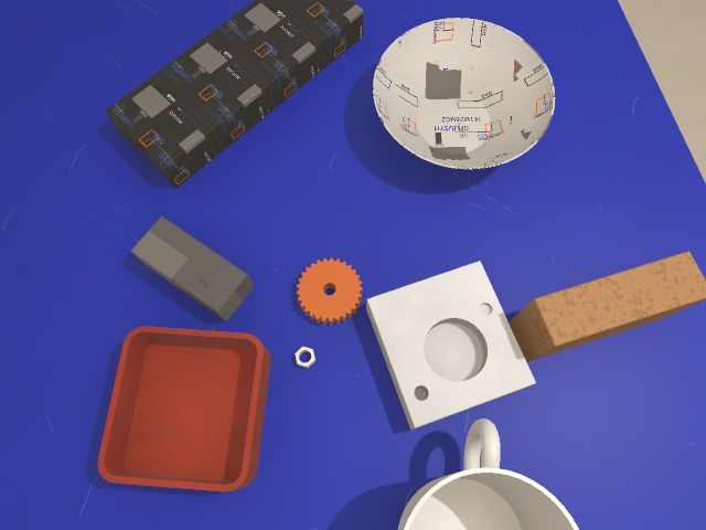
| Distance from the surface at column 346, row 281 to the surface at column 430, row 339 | 7 cm |
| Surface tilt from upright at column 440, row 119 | 90° |
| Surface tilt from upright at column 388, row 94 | 40° |
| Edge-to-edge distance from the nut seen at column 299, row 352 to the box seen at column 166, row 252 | 6 cm |
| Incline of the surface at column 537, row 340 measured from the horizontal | 90° |
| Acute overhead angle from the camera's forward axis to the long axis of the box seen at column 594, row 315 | 74° |
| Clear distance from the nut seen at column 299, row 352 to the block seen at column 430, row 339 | 5 cm |
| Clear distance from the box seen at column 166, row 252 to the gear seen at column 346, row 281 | 3 cm |
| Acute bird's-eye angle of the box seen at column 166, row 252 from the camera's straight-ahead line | 55° |
